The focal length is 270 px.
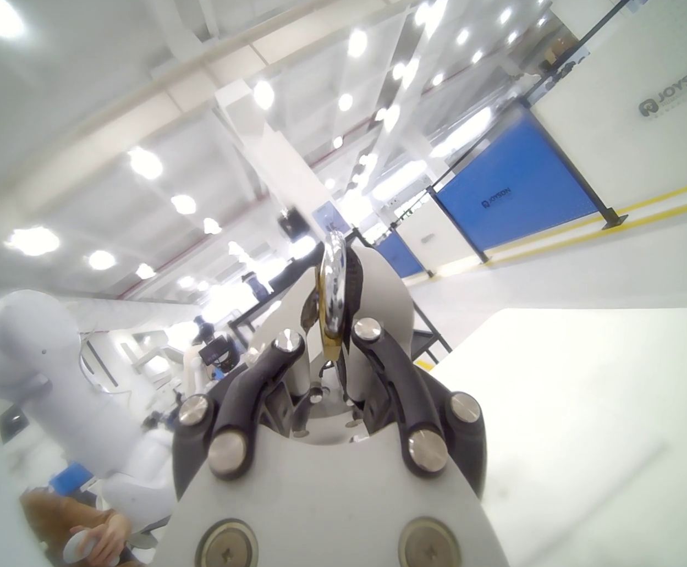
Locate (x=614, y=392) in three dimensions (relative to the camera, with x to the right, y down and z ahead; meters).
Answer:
(0.330, 0.134, 0.309)

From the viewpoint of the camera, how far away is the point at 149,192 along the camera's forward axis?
13.769ft

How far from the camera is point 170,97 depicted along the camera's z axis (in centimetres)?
321.1

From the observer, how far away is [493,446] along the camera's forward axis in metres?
0.372

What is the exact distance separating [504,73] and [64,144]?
369.99 inches

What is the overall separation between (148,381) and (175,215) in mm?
3932

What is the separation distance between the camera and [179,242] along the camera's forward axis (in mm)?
5738

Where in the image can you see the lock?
[334,274]

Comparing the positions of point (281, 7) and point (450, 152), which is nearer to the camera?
point (281, 7)

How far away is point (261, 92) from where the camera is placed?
385.9 centimetres

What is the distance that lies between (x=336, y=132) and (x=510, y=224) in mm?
4637

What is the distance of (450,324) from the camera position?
251.3cm

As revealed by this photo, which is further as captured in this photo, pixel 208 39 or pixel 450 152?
pixel 450 152

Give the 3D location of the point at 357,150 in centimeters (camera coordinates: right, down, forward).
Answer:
(34.8, -333.0, 645.9)

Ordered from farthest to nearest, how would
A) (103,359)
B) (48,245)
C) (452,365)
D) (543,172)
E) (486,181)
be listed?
1. (103,359)
2. (48,245)
3. (486,181)
4. (543,172)
5. (452,365)

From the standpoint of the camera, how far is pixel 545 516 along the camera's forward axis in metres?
0.255

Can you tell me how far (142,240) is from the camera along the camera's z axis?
16.269 feet

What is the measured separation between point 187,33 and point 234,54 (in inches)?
25.26
